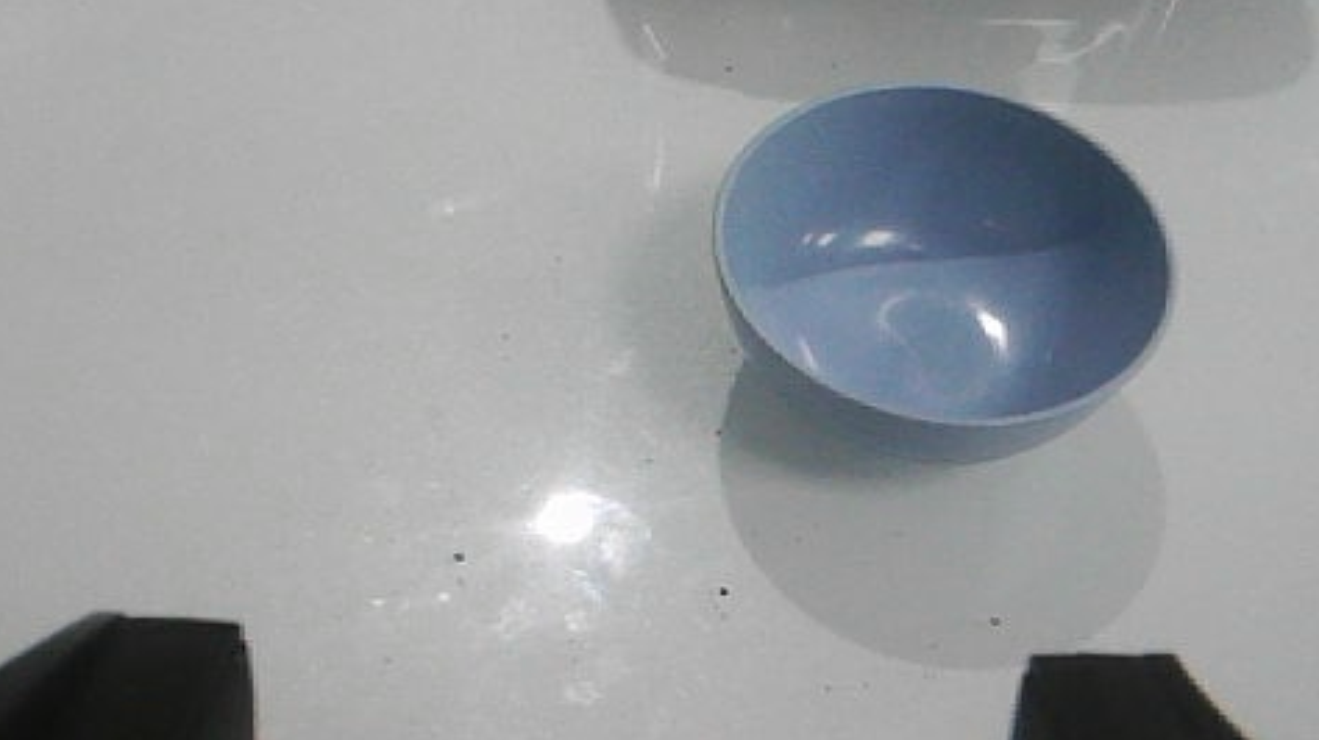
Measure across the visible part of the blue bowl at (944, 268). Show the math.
Real size ~ 13.4 cm
Opposite edges: (716, 258), (1170, 258)
Apparent size = 1170 - 716 = 454 px
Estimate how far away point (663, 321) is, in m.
0.46
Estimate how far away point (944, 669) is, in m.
0.39
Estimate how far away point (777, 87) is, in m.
0.53
